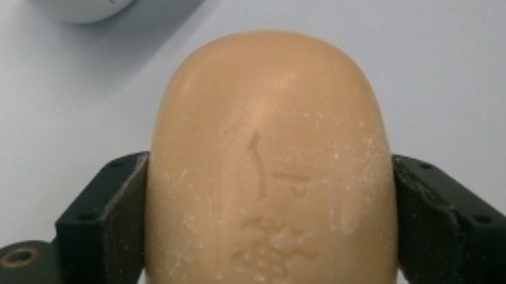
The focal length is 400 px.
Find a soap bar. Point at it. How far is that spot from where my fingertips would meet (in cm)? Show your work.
Where the fingertips would meet: pixel (259, 174), depth ≈ 10.8 cm
Soap bar: pixel (272, 217), depth ≈ 7.8 cm
Forward = object depth − fingertip depth = 7.8 − 10.8 = -3.0 cm
Right of the fingertips ≈ 0.1 cm
Down from the fingertips ≈ 1.0 cm
Straight-line distance = √(forward² + right² + down²) = √((-3.0)² + 0.1² + 1.0²) = 3.2 cm
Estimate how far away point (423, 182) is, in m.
0.087
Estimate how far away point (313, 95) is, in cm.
8.6
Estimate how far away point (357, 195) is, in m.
0.082
